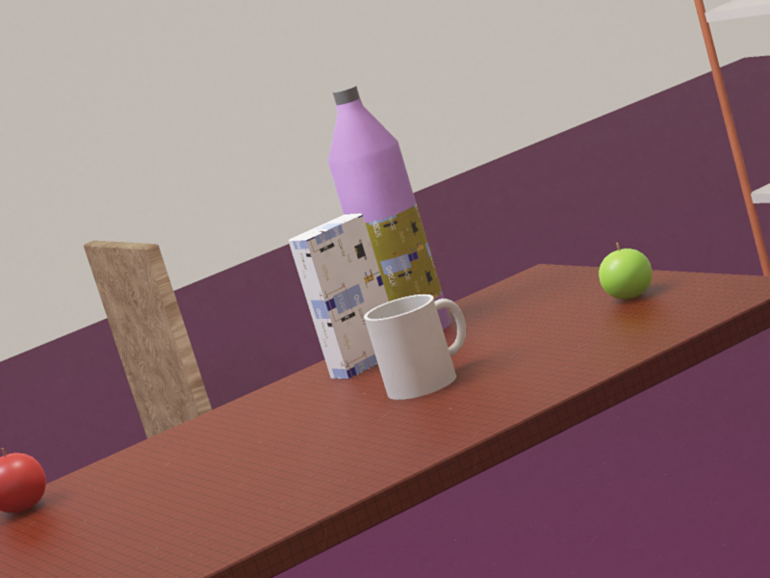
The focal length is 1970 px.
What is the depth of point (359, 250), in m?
2.310
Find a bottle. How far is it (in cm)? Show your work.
Position in the image: (382, 199)
Opposite edges: (342, 208), (411, 187)
Size in the image = √((411 − 342)² + (208 − 187)²) = 72 px
Actual size ≈ 8.7 cm
Depth = focal length × actual size / size in the image = 1970 × 8.7 / 72 = 238.0 cm
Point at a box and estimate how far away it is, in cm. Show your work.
Position in the image: (341, 291)
Opposite edges: (324, 224), (368, 368)
Size in the image = √((368 − 324)² + (368 − 224)²) = 151 px
Actual size ≈ 17.8 cm
Depth = focal length × actual size / size in the image = 1970 × 17.8 / 151 = 232.2 cm
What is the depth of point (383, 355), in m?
2.148
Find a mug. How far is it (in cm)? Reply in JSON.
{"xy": [414, 345], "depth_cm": 213.2}
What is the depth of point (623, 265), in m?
2.254
